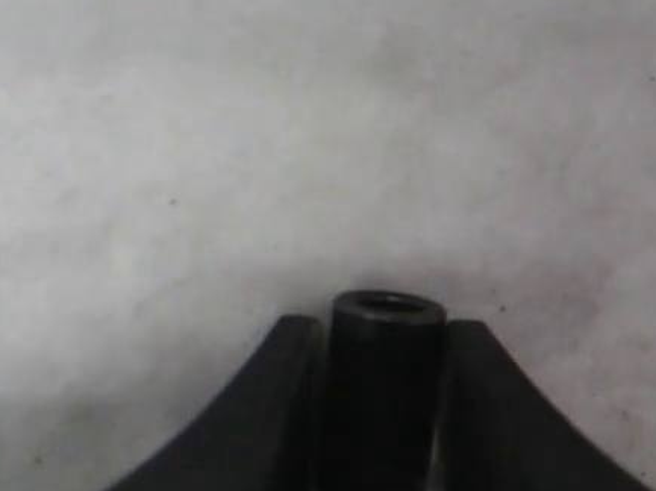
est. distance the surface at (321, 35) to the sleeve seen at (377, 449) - 6 cm
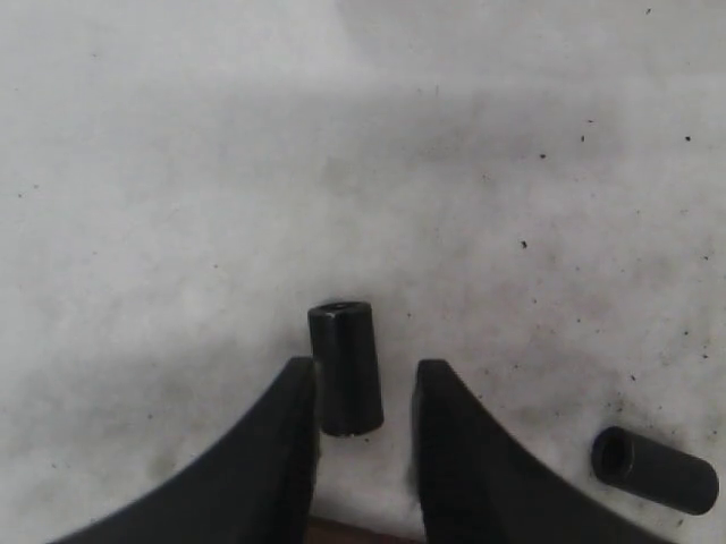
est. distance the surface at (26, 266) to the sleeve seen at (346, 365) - 9 cm
